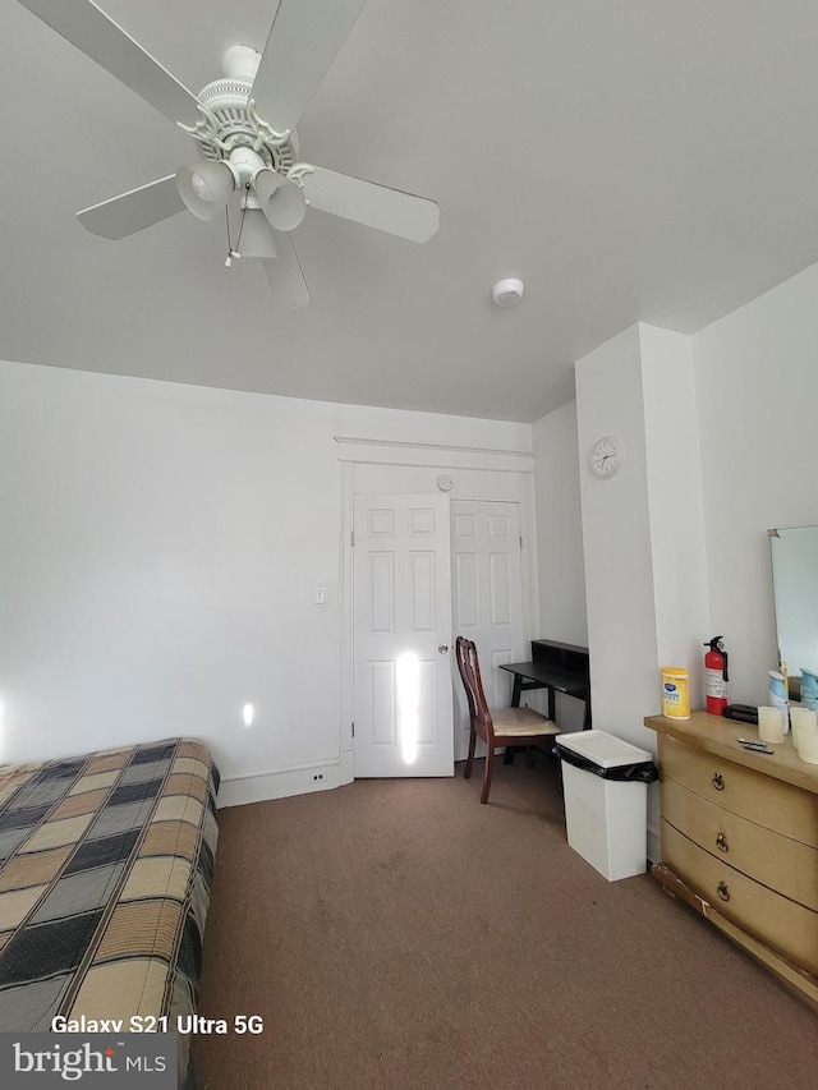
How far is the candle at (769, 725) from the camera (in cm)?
163.4
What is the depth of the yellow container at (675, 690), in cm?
192.3
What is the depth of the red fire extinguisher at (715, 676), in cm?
197.8
